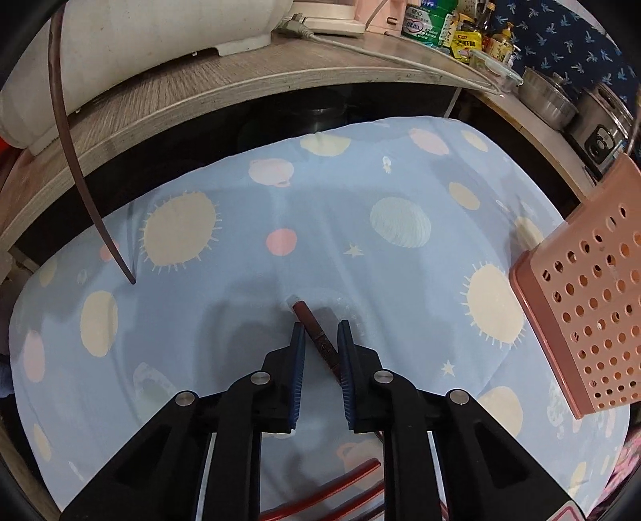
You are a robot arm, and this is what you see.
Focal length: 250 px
Give an estimate of the distance between the point at <201, 76> and the point at <438, 113>. Answer in cm. No need to be exact. 43
Tell me the distance from the viewpoint to the point at <438, 113>. Answer in cm. No need to be exact. 38
What's the camera's distance to the point at <201, 76> (cm)? No need to be exact. 15
Depth difference? the point at <522, 174> vs. the point at <166, 243>. Answer in cm. No need to be exact. 10
The point at <176, 265> — depth (cm)? No need to be exact. 14
Find the distance between the point at <427, 390> and the camera. Answer in cm. No need to be exact. 12
What's the camera depth reading for the point at <261, 70> (cm)? No need to be exact. 15
I need the actual distance from the point at <522, 174> to the point at <427, 390>, not the on-screen one. Answer in cm. No need to be exact. 32
